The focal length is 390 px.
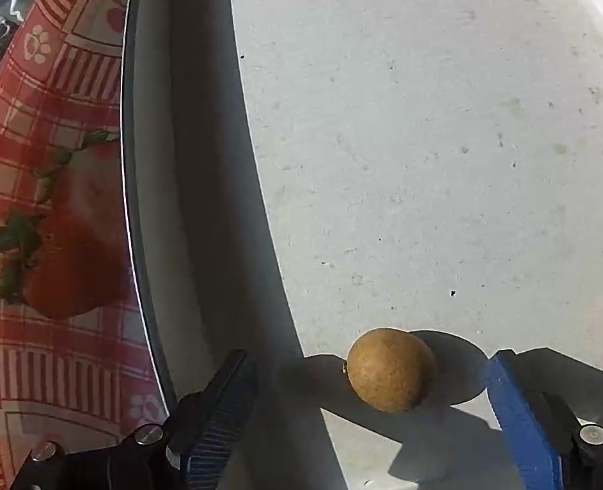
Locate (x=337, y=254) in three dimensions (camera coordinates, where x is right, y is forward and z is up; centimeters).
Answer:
(1.2, 13.5, -0.3)

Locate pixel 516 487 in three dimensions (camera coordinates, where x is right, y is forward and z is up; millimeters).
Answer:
(67, 98, -81)

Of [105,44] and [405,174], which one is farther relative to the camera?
[105,44]

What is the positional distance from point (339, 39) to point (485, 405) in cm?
15.1

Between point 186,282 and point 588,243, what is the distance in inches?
5.77

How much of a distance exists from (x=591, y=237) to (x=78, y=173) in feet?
0.713

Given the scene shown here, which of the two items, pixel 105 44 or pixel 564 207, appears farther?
pixel 105 44

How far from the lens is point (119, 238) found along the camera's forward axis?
0.539 ft

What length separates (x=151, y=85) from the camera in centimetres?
14.2

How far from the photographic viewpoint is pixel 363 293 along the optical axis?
0.132 m

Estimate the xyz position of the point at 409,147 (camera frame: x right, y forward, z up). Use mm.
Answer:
(38, 134, 35)

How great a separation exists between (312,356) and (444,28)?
138 millimetres

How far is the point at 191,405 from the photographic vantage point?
0.292ft

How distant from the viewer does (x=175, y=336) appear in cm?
12.2

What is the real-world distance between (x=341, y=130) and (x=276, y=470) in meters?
0.129

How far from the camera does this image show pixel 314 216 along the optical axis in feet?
0.456

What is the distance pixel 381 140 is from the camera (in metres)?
0.136

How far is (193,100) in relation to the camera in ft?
0.516

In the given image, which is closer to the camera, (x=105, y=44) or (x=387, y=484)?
(x=387, y=484)

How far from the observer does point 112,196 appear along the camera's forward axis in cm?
16.6

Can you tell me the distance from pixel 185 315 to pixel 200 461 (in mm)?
63
